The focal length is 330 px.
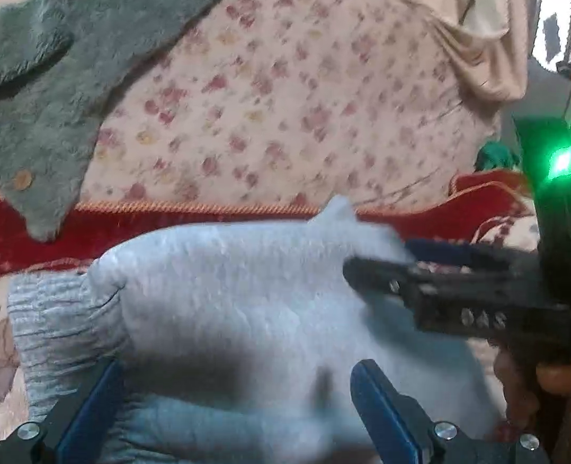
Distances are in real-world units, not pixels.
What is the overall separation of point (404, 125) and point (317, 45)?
274 mm

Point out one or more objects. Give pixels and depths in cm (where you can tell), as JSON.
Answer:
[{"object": "pale grey fleece pants", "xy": [239, 319]}, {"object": "green fuzzy cardigan", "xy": [91, 49], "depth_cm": 34.1}, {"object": "floral backrest", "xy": [292, 92], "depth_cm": 52.9}]

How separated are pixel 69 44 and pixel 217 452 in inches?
19.40

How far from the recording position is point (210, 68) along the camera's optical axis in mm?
464

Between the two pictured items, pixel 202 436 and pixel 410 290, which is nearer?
pixel 202 436

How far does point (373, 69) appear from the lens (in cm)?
60.8

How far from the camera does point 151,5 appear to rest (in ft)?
1.230

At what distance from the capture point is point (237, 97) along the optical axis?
19.22 inches

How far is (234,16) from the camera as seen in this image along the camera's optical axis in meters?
0.458

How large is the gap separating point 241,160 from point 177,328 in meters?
0.403

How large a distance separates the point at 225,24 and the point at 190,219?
331 mm

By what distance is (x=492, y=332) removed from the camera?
0.358ft

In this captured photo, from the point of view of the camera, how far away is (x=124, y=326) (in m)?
0.108

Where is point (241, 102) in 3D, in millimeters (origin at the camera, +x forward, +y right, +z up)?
(491, -64, 209)

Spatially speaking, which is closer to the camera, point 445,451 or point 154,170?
point 445,451

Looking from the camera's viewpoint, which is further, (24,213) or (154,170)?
(154,170)

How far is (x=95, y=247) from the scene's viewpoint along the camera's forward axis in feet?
1.244

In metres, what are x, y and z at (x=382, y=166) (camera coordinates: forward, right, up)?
(0.628, 0.196, 0.133)
